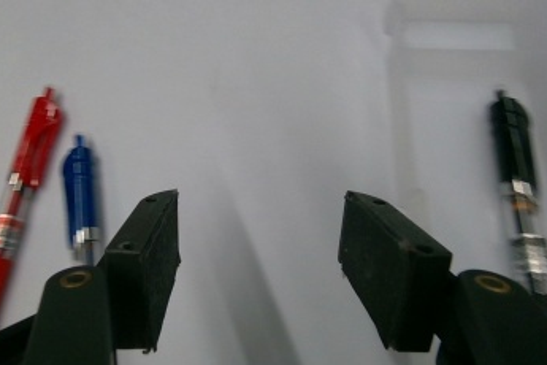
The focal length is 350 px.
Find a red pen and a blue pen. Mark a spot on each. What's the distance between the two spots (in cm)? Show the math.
Red pen: pixel (34, 149), depth ≈ 17.4 cm
Blue pen: pixel (78, 170), depth ≈ 16.5 cm
Difference in the image plane ≈ 2.9 cm
Depth difference = 17.4 - 16.5 = 0.9 cm
Total distance = sqrt(difference in the image plane^2 + depth difference^2) = sqrt(2.9^2 + 0.9^2) = 3.0 cm
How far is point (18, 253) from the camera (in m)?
0.163
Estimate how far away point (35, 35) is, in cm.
21.5
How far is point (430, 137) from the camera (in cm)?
16.8
